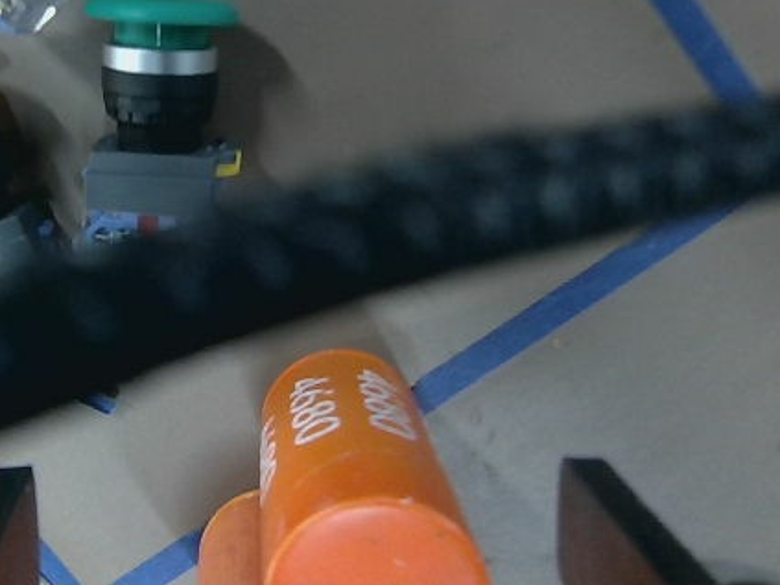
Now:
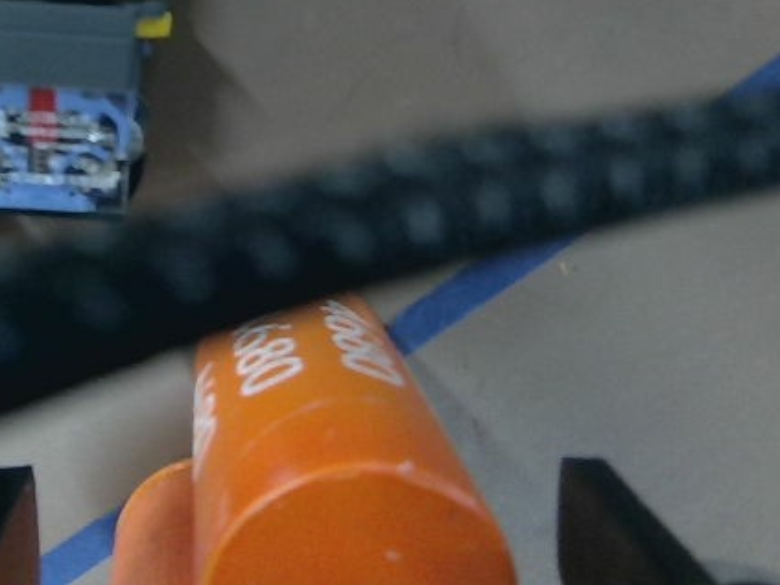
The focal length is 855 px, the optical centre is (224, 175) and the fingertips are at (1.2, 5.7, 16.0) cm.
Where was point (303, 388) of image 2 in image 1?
[340, 440]
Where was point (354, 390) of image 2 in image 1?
[378, 443]
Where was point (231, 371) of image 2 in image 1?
[288, 425]
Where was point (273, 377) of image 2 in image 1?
[318, 431]
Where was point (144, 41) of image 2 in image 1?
[222, 179]
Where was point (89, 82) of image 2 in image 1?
[182, 210]
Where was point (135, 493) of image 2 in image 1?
[215, 515]
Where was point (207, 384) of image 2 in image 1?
[270, 434]
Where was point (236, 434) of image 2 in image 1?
[291, 473]
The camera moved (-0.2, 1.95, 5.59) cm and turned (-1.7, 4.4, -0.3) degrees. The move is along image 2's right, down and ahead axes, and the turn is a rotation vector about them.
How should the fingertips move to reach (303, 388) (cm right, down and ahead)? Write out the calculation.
Same point in image 1: (340, 440)
Lens distortion: small
Without the rotation = (340, 440) rotated by (1.7, -4.4, 0.3) degrees = (272, 411)
Disparity in x = 272 - 303 = -31 px
Pixels from centre = 272 - 224 = 48 px
Depth = (focal length · move right - pixels from centre · move ahead) / disparity = (855 · (-0.2) - 48 · 5.59) / (-31) = (-171 - 268.32) / (-31) = -439.32 / (-31) = 14.2 cm
Right of the camera = (x - centre x) · depth / focal length = (303 - 224) · 14.2 / 855 = 1.3 cm
Down from the camera = (y - centre y) · depth / focal length = (388 - 175) · 14.2 / 855 = 3.5 cm
Offset = (right, down, depth) - fingertips = (1.3, 3.5, 14.2) - (1.2, 5.7, 16.0) = (0.1, -2.2, -1.8) cm
Is that point where the fingertips would close? no
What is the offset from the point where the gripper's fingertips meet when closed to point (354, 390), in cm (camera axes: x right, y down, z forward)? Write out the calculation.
Same point in image 1: (378, 443)
Lens distortion: small
Without the rotation = (378, 443) rotated by (1.7, -4.4, 0.3) degrees = (309, 413)
Disparity in x = 309 - 354 = -45 px
Pixels from centre = 309 - 224 = 85 px
Depth = (focal length · move right - pixels from centre · move ahead) / disparity = (855 · (-0.2) - 85 · 5.59) / (-45) = (-171 - 475.15) / (-45) = -646.15 / (-45) = 14.4 cm
Right of the camera = (x - centre x) · depth / focal length = (354 - 224) · 14.4 / 855 = 2.2 cm
Down from the camera = (y - centre y) · depth / focal length = (390 - 175) · 14.4 / 855 = 3.6 cm
Offset = (right, down, depth) - fingertips = (2.2, 3.6, 14.4) - (1.2, 5.7, 16.0) = (1.0, -2.1, -1.6) cm
Is that point where the fingertips would close? no
